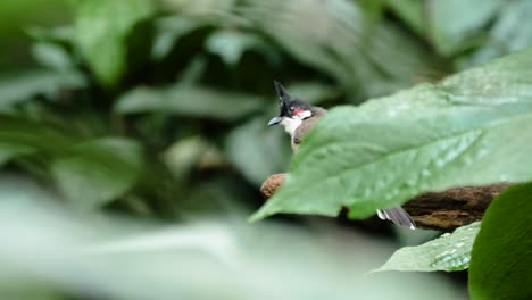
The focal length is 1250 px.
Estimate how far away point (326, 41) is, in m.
1.671
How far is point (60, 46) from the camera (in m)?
1.690
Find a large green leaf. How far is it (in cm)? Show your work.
Location: (189, 101)
Endpoints: (118, 99), (262, 105)
Span in the image = sqrt((262 - 118)**2 + (105 - 99)**2) = 144 px
Physical span ~ 18.6 cm
Distance = focal length * physical span / span in the image = 1250 * 18.6 / 144 = 161.5 cm
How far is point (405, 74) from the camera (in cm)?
163.1
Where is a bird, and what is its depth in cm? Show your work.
Location: (300, 127)
Endpoints: (274, 84), (414, 228)
Span in the image = sqrt((414 - 274)**2 + (228 - 84)**2) = 201 px
Physical span ~ 20.1 cm
Distance = focal length * physical span / span in the image = 1250 * 20.1 / 201 = 125.0 cm
